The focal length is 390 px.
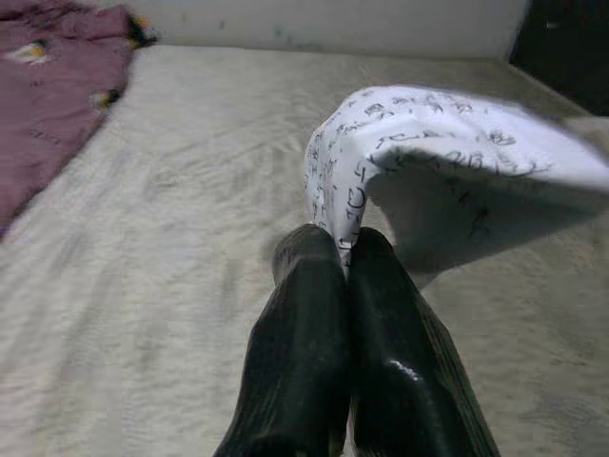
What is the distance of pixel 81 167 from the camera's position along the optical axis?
682 millimetres

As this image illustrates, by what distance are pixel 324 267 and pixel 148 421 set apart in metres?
0.379

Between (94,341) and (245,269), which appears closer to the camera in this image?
(94,341)

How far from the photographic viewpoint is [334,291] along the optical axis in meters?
0.064

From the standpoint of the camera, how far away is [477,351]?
0.448 meters

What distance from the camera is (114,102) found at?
34.85 inches

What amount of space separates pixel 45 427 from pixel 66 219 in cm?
31.5

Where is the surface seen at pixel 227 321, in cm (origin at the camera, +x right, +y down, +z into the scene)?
(-9.0, 11.2, 45.5)

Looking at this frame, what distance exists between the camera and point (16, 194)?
588mm

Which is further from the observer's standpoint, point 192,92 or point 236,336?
point 192,92

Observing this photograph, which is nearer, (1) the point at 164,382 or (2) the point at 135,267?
(1) the point at 164,382

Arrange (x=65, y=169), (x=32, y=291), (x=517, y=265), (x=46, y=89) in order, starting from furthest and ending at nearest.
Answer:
1. (x=46, y=89)
2. (x=65, y=169)
3. (x=517, y=265)
4. (x=32, y=291)

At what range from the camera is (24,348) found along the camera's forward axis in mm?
415

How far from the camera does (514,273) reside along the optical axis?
55.4 centimetres

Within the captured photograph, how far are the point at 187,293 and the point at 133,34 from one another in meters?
1.001

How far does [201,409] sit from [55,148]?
57.8cm

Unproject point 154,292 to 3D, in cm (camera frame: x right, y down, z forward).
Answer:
(-18.6, 8.2, 48.0)

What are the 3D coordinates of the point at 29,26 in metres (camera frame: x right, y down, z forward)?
(-0.751, -0.550, 1.058)

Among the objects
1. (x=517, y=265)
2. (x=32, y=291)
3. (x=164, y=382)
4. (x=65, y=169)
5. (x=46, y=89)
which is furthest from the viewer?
(x=46, y=89)

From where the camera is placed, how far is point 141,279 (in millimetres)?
495

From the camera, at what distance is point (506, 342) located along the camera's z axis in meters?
0.462

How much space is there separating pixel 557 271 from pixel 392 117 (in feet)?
1.998

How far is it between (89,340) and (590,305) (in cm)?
63.3
